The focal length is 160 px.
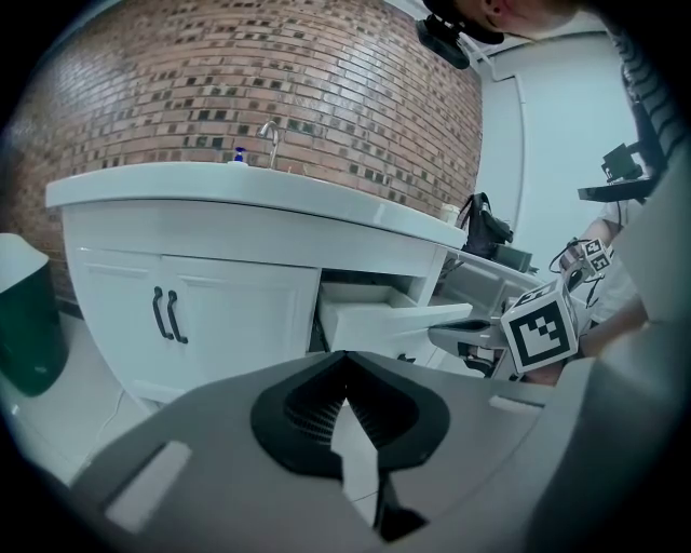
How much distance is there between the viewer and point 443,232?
334 mm

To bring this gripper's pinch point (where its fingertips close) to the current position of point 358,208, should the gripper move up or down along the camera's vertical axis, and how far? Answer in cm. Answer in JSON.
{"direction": "up", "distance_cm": 15.7}

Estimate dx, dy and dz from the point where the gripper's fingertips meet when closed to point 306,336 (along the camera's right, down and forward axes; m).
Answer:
(-0.099, 0.088, 0.239)

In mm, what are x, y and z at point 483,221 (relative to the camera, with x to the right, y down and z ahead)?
(672, -257, 644)

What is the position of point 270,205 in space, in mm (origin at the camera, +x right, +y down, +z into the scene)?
(-107, -97, 208)

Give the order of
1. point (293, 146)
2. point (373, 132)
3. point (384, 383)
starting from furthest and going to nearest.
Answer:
point (373, 132) > point (293, 146) > point (384, 383)

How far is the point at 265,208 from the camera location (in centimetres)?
22.7

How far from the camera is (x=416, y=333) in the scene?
0.791ft

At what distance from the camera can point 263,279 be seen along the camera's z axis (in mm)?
271

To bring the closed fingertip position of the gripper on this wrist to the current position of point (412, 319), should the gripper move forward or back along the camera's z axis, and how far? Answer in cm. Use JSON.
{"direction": "forward", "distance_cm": 11.4}

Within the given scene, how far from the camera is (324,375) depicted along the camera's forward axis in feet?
0.269

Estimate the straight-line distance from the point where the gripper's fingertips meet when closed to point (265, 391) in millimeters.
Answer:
68

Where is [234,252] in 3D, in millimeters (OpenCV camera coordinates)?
(-183, -36, 236)

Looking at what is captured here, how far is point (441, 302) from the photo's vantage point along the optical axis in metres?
0.904

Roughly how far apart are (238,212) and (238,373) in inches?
14.48

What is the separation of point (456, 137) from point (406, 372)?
144.3 centimetres

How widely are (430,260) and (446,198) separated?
0.880 meters

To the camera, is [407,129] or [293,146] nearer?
[293,146]

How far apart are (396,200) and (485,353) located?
33.73 inches

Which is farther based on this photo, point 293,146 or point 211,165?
point 293,146

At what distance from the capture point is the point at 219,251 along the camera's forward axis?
0.739 ft

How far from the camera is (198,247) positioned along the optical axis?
0.687ft

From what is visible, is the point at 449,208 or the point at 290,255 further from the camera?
the point at 449,208

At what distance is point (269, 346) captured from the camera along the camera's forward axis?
1.062ft

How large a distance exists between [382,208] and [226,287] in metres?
0.306

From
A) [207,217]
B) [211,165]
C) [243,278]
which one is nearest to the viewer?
[211,165]

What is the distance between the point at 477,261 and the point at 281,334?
2.257 ft
